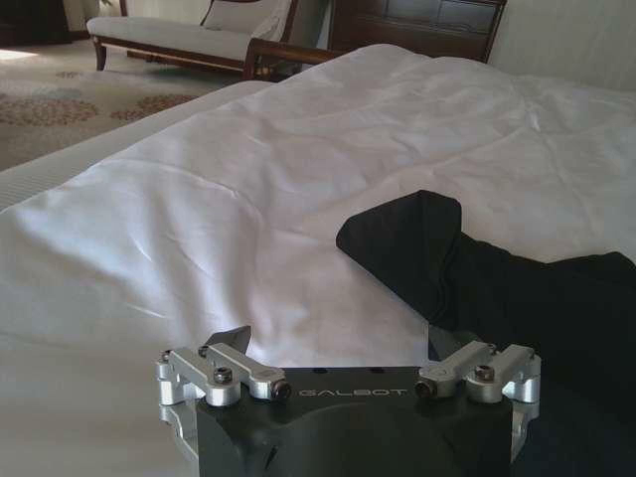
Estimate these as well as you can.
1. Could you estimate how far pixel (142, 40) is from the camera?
About 2.97 m
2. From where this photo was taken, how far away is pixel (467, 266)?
About 0.27 m
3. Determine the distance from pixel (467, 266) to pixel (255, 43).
About 1.60 m
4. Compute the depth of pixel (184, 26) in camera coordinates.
About 3.10 m
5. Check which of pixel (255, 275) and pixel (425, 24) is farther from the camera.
Pixel (425, 24)
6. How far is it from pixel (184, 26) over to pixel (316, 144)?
About 3.29 m
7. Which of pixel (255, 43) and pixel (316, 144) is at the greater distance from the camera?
Pixel (255, 43)
